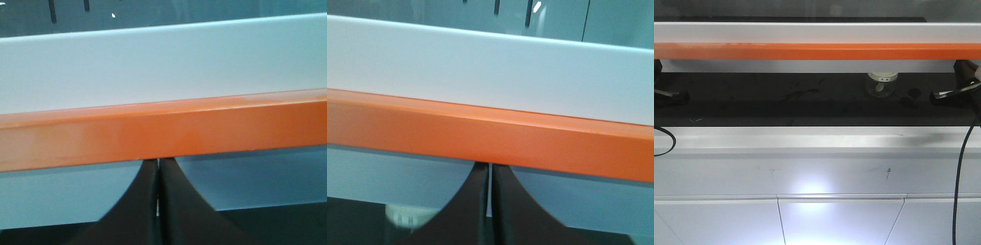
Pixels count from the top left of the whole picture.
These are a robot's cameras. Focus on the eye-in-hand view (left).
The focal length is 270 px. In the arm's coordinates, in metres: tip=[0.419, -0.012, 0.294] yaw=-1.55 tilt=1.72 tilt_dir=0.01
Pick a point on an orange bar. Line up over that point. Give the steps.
Orange bar: at (164, 129)
Going straight down, the gripper lands at: (158, 173)
Offset right in the image ~ 0.005 m
Offset up in the image ~ -0.011 m (measured in the arm's xy plane; from this camera angle, the point appears above the landing spot)
Image right, in the arm's axes = (cos(yaw), sin(yaw)) = (cos(-1.55), sin(-1.55)) = (0.021, -1.000)
Image up, in the arm's axes = (-sin(yaw), cos(yaw)) = (1.000, 0.021)
Move = offset right * image right + offset up * image up = 0.005 * (0.021, -1.000) + (-0.011) * (1.000, 0.021) = (-0.011, -0.005) m
Goal = tip + move = (0.419, -0.012) + (-0.011, -0.005) = (0.408, -0.017) m
Length of the move = sqrt((-0.011)**2 + (-0.005)**2) = 0.012 m
Lined up to begin with (within 0.02 m)? 0.012 < 0.02, so yes
